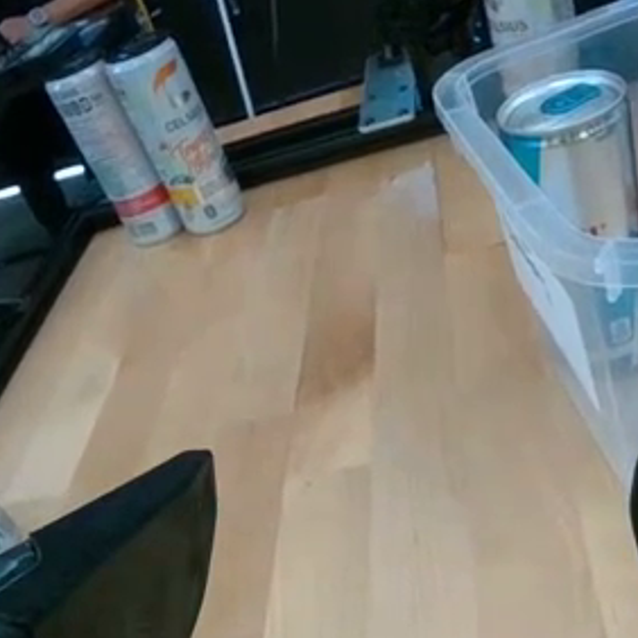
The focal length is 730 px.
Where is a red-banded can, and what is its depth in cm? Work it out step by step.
Pixel: (84, 98)
Edge pixels: (70, 68), (157, 242)
Size in the image = √((157 − 70)² + (242 − 68)²) = 195 px
Real size ≈ 15.3 cm
Distance from the camera = focal length × real size ÷ size in the image = 730 × 15.3 ÷ 195 = 57.3 cm
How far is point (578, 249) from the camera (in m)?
0.199
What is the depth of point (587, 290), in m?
0.218
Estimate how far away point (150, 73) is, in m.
0.540
